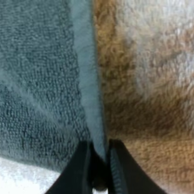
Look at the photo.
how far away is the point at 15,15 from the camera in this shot 13.5 centimeters
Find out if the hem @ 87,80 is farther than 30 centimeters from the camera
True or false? false
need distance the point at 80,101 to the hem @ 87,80 1.2 centimeters
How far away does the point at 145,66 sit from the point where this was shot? 13.7 centimeters
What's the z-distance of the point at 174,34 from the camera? 12.9 centimeters
